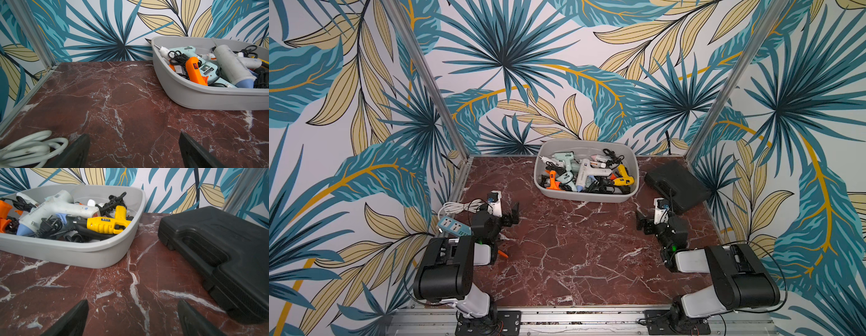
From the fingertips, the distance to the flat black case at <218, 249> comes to 18.6cm.
